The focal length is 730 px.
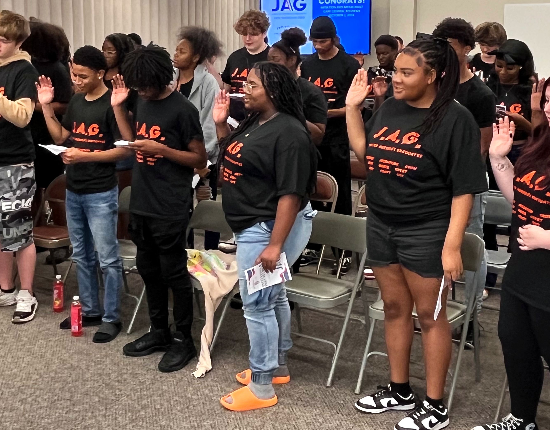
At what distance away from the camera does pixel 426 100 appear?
2874 millimetres

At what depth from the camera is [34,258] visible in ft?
14.7

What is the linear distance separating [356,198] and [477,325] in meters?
1.75

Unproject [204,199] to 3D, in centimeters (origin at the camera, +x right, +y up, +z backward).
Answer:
(-48, 11, -500)

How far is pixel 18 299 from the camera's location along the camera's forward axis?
14.5 ft

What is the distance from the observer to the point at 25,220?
170 inches

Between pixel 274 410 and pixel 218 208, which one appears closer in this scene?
pixel 274 410

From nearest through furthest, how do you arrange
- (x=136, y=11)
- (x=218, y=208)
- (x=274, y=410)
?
(x=274, y=410), (x=218, y=208), (x=136, y=11)

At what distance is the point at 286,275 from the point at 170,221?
71cm

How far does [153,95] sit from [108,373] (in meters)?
1.40

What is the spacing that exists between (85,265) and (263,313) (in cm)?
131

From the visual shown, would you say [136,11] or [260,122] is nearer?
[260,122]

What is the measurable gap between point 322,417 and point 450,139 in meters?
1.36

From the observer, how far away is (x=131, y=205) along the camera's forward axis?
365 cm

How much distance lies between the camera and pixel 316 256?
5317 mm

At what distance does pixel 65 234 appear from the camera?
4594mm

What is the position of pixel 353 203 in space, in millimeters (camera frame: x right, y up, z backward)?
(662, 96, -6172)

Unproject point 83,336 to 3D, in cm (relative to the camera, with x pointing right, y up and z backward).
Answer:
(-108, -68, -416)

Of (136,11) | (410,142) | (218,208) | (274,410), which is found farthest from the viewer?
(136,11)

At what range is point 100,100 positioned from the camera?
392 cm

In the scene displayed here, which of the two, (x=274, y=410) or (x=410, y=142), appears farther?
(x=274, y=410)

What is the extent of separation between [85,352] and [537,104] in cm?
259

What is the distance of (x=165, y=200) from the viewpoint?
3.59 meters
